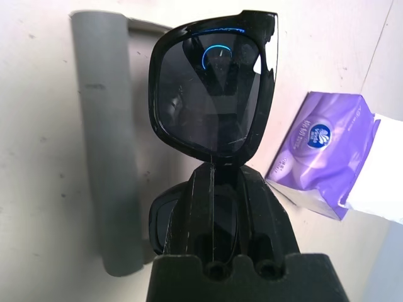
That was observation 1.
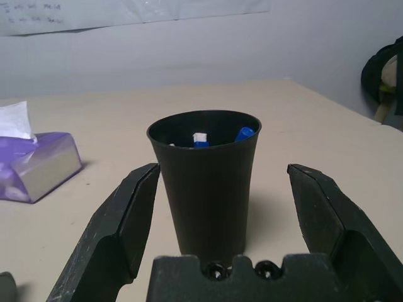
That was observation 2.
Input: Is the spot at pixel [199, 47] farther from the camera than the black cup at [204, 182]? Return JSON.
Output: {"value": true}
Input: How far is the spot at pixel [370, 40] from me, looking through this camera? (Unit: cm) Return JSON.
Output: {"value_cm": 126.5}
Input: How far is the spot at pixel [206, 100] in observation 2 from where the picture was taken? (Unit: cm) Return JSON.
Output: {"value_cm": 75.4}
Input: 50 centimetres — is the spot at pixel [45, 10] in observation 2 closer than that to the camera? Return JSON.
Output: {"value": false}
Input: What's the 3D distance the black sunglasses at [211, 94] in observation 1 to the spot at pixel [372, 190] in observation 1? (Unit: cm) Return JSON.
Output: {"value_cm": 23.3}
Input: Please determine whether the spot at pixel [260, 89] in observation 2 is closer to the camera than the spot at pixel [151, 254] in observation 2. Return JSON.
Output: {"value": false}
